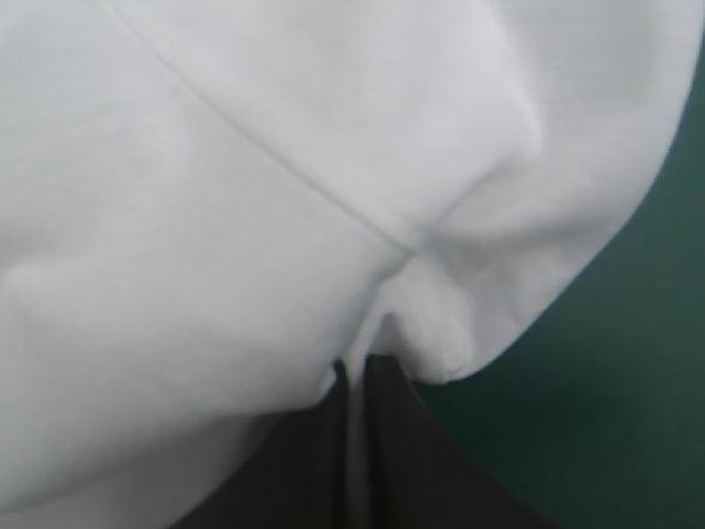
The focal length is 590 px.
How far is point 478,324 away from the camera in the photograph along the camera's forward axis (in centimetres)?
12.2

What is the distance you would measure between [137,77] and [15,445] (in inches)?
2.89

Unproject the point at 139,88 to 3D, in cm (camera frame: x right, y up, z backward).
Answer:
(-4.2, 3.5, -11.8)

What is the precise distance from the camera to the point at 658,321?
12.2 centimetres

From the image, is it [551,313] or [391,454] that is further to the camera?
[551,313]

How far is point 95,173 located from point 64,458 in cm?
5.5

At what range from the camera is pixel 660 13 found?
116 millimetres

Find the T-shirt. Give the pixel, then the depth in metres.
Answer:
[238,221], 0.117 metres

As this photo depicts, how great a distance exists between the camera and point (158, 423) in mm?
115

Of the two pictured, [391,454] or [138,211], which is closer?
[391,454]

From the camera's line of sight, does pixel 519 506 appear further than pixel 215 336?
No

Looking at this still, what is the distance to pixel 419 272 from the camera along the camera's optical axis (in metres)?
0.12

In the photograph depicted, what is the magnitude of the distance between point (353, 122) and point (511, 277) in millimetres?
45

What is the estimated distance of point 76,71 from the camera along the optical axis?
0.12 m

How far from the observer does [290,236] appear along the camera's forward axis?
11.8 cm

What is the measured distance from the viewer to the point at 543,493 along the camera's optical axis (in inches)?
4.98

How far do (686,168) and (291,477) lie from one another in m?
0.10

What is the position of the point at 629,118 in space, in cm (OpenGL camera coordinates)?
(5.4, 2.9, -11.8)
